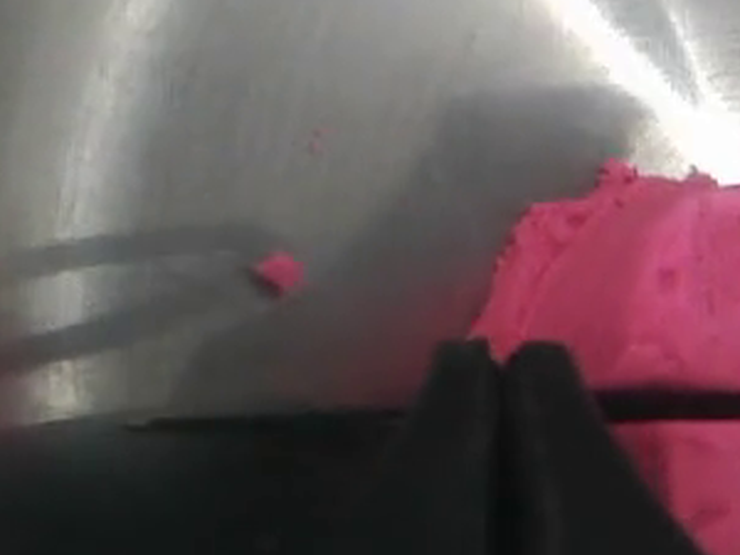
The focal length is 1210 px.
the point at (662,521) z-depth: 85 millimetres
range to the point at (677,361): 121 millimetres
the point at (711,131) distance to camera: 178 millimetres
the point at (287,334) depth from viewpoint: 135 millimetres
the point at (738,13) compared to the point at (418,60), nearer: The point at (418,60)
